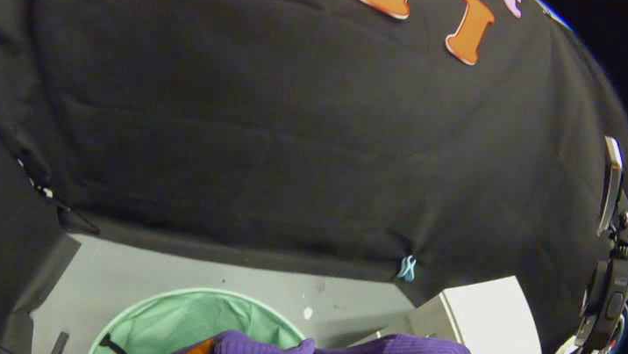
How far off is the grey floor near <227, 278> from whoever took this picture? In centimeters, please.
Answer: 90.3 centimeters
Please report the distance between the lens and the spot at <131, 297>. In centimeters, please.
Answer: 65.7 centimeters
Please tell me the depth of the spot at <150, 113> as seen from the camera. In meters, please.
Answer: 0.558 meters
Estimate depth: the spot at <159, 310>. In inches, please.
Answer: 13.9 inches
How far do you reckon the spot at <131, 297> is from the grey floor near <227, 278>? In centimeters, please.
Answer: 35.6 centimeters
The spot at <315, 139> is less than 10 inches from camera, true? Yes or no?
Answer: no
